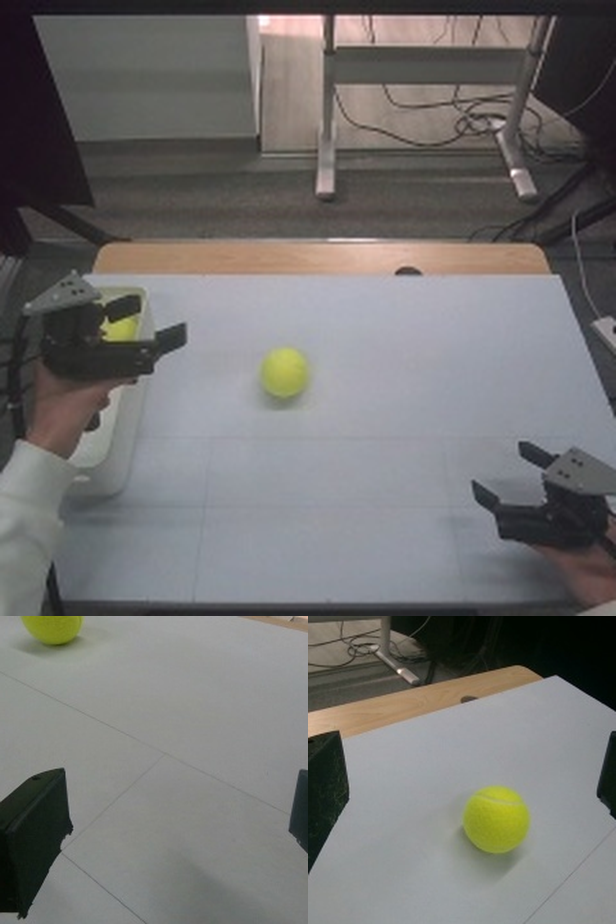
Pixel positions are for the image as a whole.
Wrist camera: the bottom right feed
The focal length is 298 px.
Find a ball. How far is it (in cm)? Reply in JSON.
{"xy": [496, 817], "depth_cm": 27.0}
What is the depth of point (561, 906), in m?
0.282
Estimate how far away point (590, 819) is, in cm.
37.6
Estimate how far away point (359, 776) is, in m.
0.349
